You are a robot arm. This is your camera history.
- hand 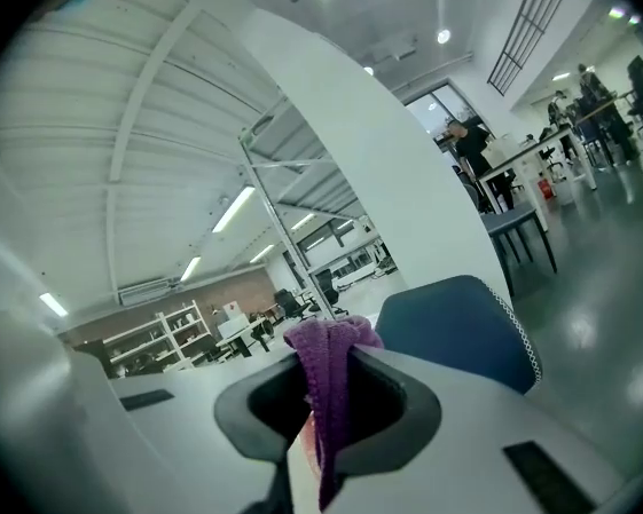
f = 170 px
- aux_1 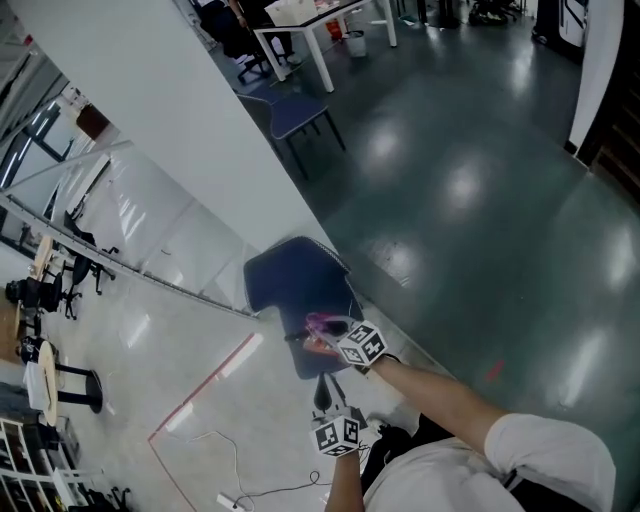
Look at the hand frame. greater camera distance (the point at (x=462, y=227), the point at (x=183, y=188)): the point at (x=183, y=188)
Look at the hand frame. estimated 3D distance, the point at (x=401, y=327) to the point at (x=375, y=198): 35 cm
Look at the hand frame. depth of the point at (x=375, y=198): 44 cm
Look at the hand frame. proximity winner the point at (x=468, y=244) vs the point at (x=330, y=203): the point at (x=468, y=244)
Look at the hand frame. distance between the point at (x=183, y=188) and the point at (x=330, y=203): 228 cm
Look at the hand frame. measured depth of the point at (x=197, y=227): 316 cm
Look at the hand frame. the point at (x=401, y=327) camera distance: 40 cm
